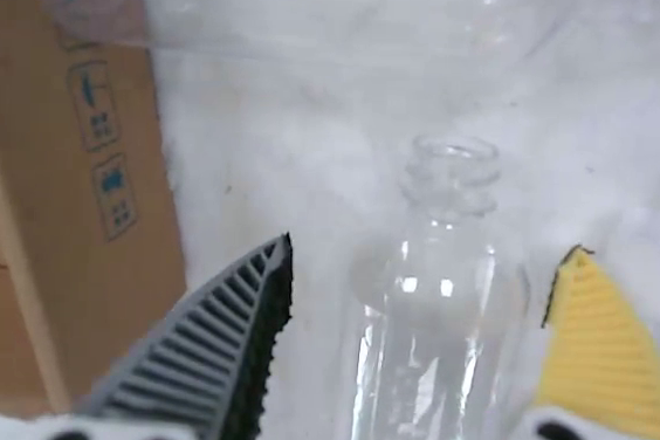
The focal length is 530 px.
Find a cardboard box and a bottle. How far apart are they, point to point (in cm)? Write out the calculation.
Cardboard box: at (73, 268), depth ≈ 11.6 cm
Bottle: at (442, 313), depth ≈ 15.2 cm
Offset across the image ≈ 9.1 cm
Depth offset = 15.2 − 11.6 = 3.6 cm
Straight-line distance = √(offset across the image² + depth offset²) = √(9.1² + 3.6²) = 9.8 cm
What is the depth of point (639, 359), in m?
0.088
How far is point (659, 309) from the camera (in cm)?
13.4
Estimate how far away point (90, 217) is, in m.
0.122
